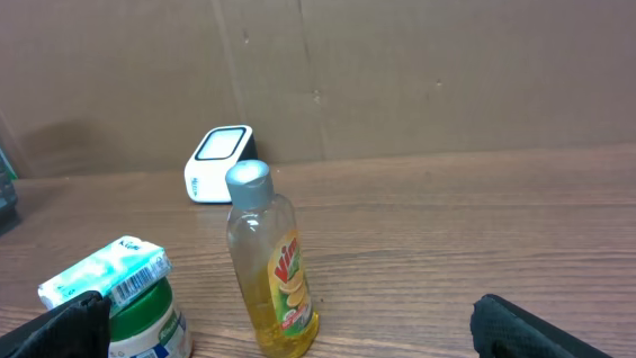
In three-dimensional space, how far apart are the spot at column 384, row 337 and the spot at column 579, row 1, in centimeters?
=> 48.4cm
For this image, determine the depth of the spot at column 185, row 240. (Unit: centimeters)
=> 48.5cm
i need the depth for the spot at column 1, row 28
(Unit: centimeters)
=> 68.9cm
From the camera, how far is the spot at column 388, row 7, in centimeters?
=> 52.5cm
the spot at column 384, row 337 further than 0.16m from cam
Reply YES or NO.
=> YES
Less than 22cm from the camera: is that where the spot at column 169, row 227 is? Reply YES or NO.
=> NO
